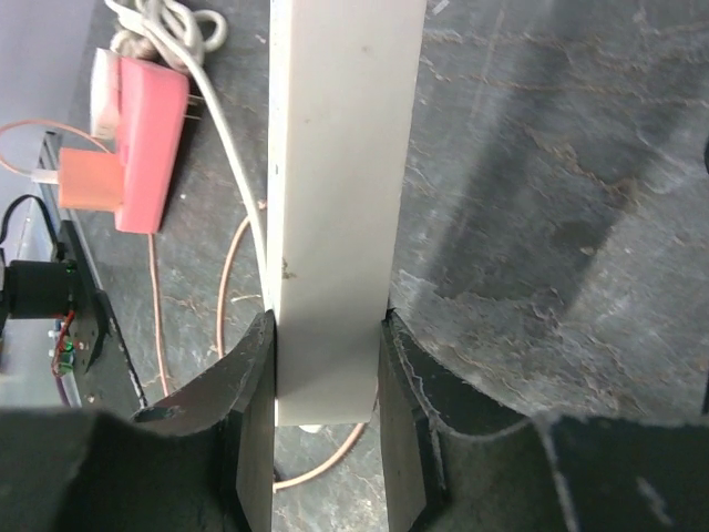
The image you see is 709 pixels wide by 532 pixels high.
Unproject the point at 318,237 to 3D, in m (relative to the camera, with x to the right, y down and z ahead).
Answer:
(-0.009, -0.007, 0.119)

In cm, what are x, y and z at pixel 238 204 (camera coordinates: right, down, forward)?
(-7.5, -4.0, 30.6)

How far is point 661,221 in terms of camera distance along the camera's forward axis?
144 mm

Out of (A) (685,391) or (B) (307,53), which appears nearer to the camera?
(B) (307,53)

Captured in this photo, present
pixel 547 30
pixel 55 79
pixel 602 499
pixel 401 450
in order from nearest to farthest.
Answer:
pixel 602 499
pixel 401 450
pixel 547 30
pixel 55 79

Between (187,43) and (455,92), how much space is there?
212 mm

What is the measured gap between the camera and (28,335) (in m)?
0.685

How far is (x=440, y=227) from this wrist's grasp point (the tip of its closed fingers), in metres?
0.072

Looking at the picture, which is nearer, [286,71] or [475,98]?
[286,71]

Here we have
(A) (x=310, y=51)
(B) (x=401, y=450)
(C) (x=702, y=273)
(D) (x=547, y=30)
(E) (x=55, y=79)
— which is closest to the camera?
(B) (x=401, y=450)

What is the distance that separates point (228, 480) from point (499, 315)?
13.7cm

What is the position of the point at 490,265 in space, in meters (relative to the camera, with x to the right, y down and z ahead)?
(0.051, 0.000, 0.181)

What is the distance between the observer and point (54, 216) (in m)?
0.623

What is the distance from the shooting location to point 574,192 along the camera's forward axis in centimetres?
16.2

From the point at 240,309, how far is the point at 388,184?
0.666 feet

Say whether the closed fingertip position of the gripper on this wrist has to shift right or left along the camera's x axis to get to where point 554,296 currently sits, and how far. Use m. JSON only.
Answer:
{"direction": "right", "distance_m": 0.075}

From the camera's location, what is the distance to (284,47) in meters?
0.102

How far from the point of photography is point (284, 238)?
11.9 cm

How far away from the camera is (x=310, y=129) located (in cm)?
10.8

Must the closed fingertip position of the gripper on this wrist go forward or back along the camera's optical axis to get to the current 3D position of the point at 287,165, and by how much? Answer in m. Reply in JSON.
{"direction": "back", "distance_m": 0.038}

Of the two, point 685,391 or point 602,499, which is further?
point 685,391

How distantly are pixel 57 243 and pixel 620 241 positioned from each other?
0.589 m

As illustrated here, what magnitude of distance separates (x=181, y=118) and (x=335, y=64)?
0.258m

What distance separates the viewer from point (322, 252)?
0.121 m

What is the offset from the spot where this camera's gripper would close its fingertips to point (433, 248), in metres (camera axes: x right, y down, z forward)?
(0.040, -0.024, 0.050)

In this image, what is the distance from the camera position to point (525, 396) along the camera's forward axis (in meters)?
0.169

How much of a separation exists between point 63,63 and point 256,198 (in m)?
0.549
